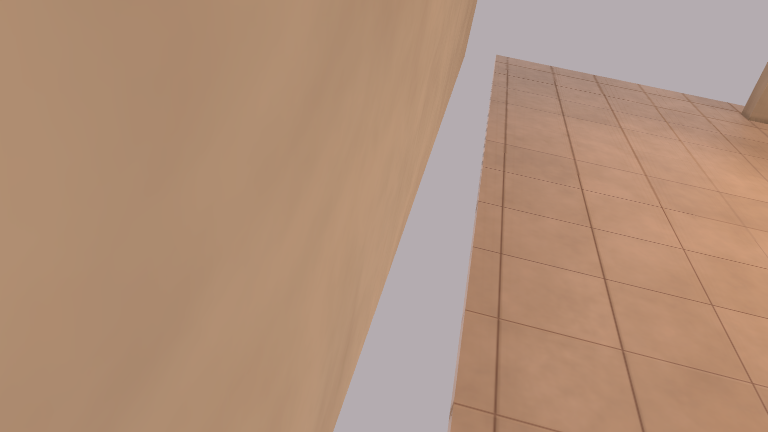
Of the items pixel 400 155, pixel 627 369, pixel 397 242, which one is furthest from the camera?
pixel 397 242

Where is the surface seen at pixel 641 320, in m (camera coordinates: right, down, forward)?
(0.802, 0.325, 1.697)

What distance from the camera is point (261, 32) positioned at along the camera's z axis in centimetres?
29.2

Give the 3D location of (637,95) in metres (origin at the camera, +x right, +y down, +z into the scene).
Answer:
(1.932, -0.919, 4.157)

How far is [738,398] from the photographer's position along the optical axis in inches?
57.64

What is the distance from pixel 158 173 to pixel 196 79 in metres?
0.045

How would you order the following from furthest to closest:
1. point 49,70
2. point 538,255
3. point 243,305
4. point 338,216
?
point 538,255
point 338,216
point 243,305
point 49,70

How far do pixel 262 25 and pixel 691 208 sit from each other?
8.692 ft

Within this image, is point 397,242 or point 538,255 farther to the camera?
point 538,255

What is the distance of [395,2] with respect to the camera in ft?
2.211

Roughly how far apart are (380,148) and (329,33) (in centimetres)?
43.5

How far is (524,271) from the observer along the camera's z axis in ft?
6.011

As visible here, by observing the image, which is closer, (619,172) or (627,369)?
(627,369)

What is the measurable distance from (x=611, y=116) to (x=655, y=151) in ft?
1.796

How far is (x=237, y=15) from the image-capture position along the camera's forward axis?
26.0cm

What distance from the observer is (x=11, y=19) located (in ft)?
0.450

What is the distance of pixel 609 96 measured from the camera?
400.0 cm

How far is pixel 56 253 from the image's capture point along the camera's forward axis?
0.174 m

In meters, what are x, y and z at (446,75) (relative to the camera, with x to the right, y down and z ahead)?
(0.264, -0.594, 2.306)

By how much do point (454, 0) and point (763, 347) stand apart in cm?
143.2

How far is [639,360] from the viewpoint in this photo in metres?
1.534

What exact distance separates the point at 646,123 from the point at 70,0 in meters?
3.882

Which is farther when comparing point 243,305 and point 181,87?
point 243,305
